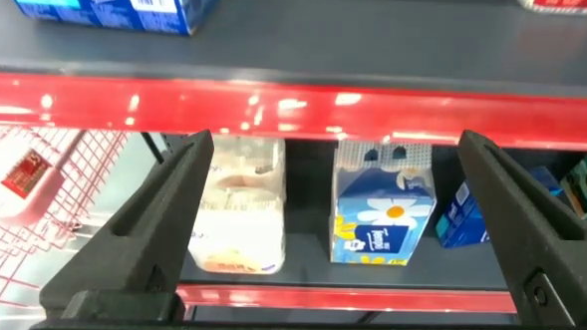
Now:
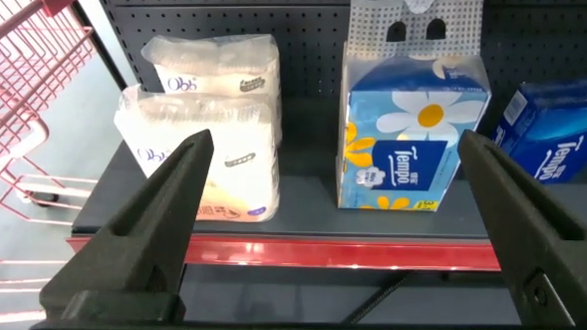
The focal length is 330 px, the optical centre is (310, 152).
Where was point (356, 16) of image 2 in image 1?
[342, 144]
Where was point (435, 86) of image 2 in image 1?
[397, 194]
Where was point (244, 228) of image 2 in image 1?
[258, 278]
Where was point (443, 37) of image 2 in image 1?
[405, 157]
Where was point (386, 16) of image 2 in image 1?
[363, 147]
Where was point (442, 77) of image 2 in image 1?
[403, 188]
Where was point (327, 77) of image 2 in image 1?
[323, 146]
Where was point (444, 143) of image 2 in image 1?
[407, 226]
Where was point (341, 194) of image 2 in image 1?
[332, 255]
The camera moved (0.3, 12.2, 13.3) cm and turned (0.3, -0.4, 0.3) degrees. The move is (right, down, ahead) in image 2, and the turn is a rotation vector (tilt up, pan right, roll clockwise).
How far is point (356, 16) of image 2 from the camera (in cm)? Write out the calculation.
Match in image 1: (342, 144)
Lens distortion: small
With the camera's turn undone = (342, 144) rotated by (-0.3, 0.4, -0.3) degrees = (344, 146)
Parallax in y = 146 - 16 = 130 px
Pixels from centre = 146 - 152 = -6 px
Depth = (focal length * move down - pixels from centre * move ahead) / parallax = (330 * 12.2 - (-6) * 13.3) / 130 = (4026 - (-79.8)) / 130 = 4105.8 / 130 = 31.6 cm
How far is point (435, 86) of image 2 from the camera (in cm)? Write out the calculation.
Match in image 1: (397, 194)
Lens distortion: small
With the camera's turn undone = (397, 194) rotated by (-0.3, 0.4, -0.3) degrees = (400, 195)
Parallax in y = 195 - 86 = 109 px
Pixels from centre = 195 - 152 = 43 px
Depth = (focal length * move down - pixels from centre * move ahead) / parallax = (330 * 12.2 - 43 * 13.3) / 109 = (4026 - 571.9) / 109 = 3454.1 / 109 = 31.7 cm
